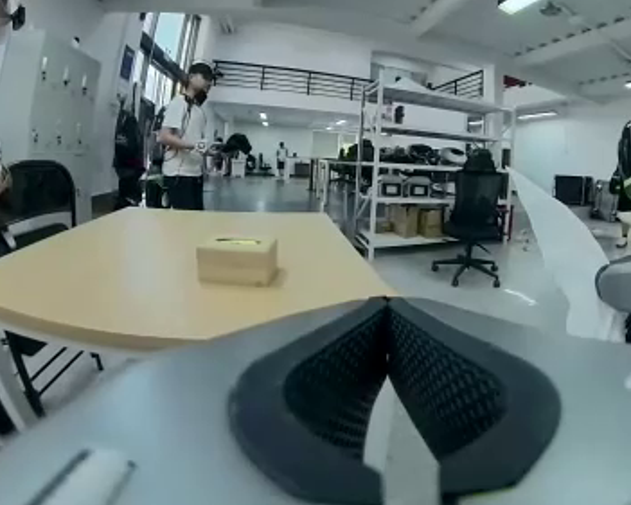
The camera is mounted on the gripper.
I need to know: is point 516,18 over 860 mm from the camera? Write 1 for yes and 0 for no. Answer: 1
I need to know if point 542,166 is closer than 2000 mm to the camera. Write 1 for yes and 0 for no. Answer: 0
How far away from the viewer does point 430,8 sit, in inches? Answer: 75.0
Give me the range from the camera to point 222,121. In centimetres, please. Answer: 514.8
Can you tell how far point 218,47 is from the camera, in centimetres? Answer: 405.6
